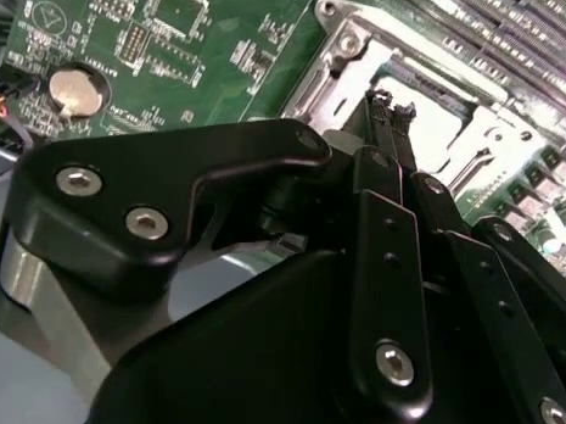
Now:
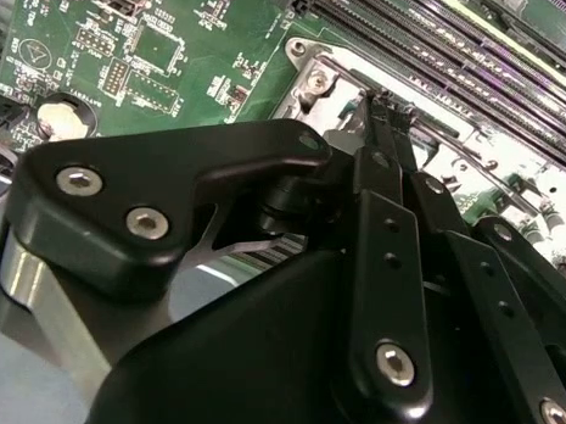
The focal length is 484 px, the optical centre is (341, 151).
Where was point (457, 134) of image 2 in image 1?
[491, 102]
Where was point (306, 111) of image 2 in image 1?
[335, 76]
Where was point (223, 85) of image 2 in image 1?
[247, 51]
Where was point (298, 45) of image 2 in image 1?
[328, 6]
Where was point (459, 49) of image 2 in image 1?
[496, 9]
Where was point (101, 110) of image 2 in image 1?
[117, 80]
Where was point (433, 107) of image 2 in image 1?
[468, 72]
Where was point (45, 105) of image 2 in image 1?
[58, 73]
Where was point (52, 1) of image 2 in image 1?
out of view
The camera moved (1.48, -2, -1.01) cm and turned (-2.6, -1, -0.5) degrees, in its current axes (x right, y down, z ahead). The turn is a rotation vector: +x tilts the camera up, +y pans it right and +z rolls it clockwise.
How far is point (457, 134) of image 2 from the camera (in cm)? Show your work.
Match in image 1: (491, 102)
Lens distortion: small
Corrected for the turn = (491, 102) rotated by (2.6, 1, 0.5) degrees = (502, 81)
Parallax in y = 81 - 134 = -53 px
Pixels from centre = 81 - 151 = -70 px
Depth = (focal length * move down - pixels from centre * move ahead) / parallax = (484 * (-2) - (-70) * (-1.01)) / (-53) = (-968 - 70.7) / (-53) = -1038.7 / (-53) = 19.6 cm
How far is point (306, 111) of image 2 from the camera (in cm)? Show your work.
Match in image 1: (335, 76)
Lens distortion: small
Corrected for the turn = (335, 76) rotated by (2.6, 1, 0.5) degrees = (344, 53)
Parallax in y = 53 - 111 = -58 px
Pixels from centre = 53 - 151 = -98 px
Depth = (focal length * move down - pixels from centre * move ahead) / parallax = (484 * (-2) - (-98) * (-1.01)) / (-58) = (-968 - 98.98) / (-58) = -1066.98 / (-58) = 18.4 cm
